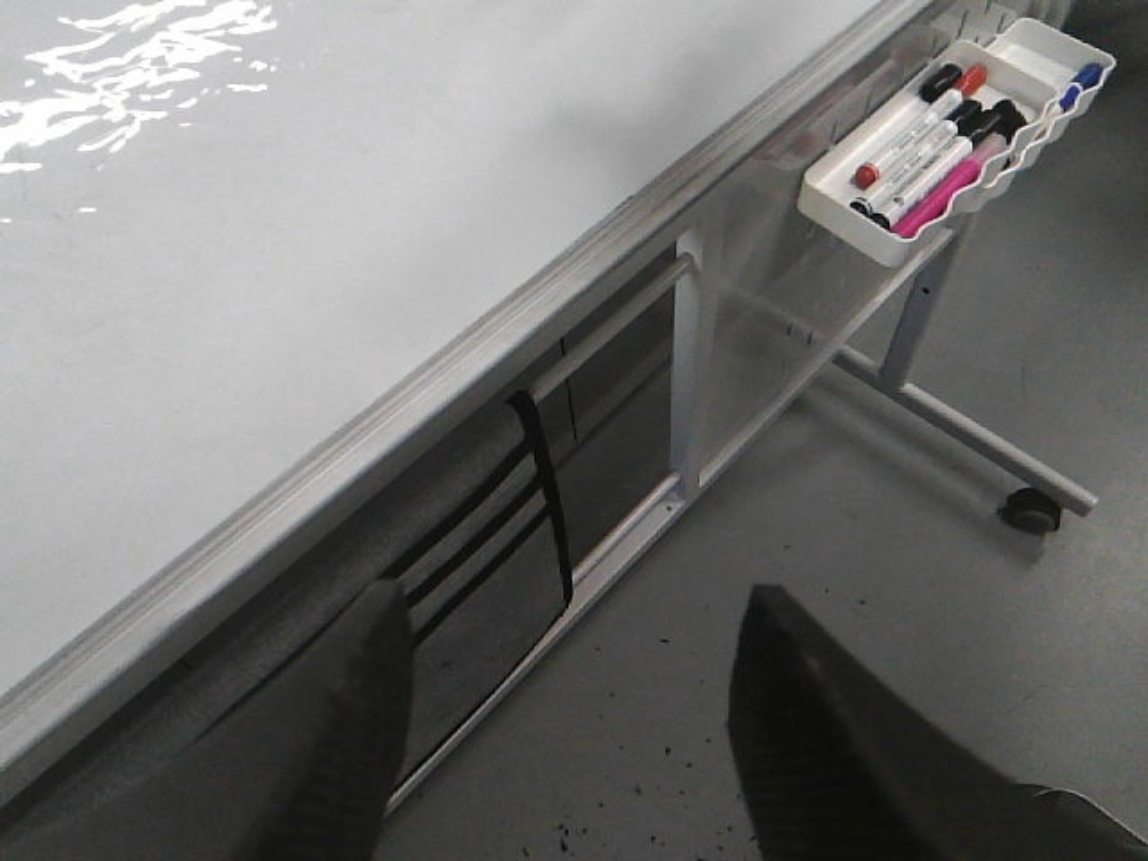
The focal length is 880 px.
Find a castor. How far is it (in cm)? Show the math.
Pixel: (1034, 512)
Endpoints: (1021, 532), (1041, 491)
Size in the image = √((1041 - 1021)² + (532 - 491)²) = 46 px
True size ≈ 6.1 cm
Depth = focal length · true size / size in the image = 880 · 6.1 / 46 = 116.7 cm
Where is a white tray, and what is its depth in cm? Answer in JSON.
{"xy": [949, 124], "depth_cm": 62.3}
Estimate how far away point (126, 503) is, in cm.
29.0
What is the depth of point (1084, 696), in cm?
108.7
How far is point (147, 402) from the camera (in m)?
0.288
